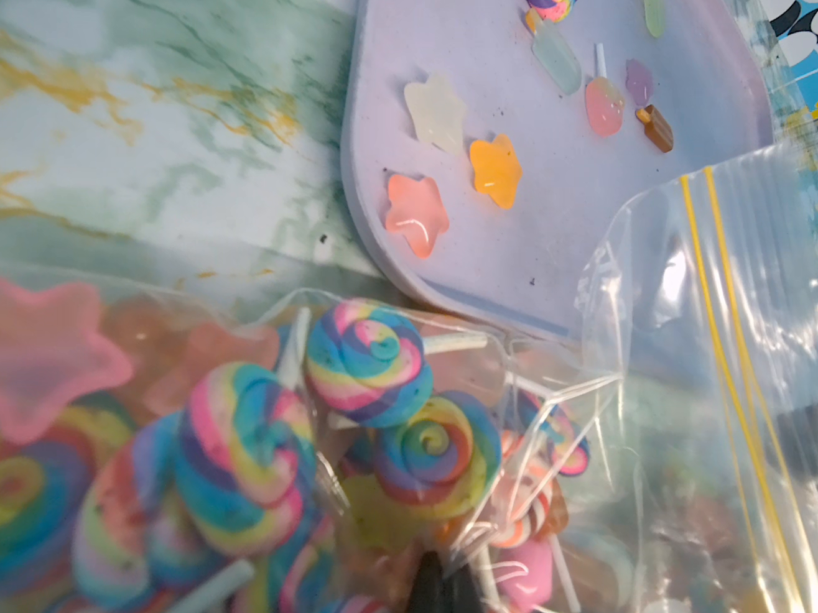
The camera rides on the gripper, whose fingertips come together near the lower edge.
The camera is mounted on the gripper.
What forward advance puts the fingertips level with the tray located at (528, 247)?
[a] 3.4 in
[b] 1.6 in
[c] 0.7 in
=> a
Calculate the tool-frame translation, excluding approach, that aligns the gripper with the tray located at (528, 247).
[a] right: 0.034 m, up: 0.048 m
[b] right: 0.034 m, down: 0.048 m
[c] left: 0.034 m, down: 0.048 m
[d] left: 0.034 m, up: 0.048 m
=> a
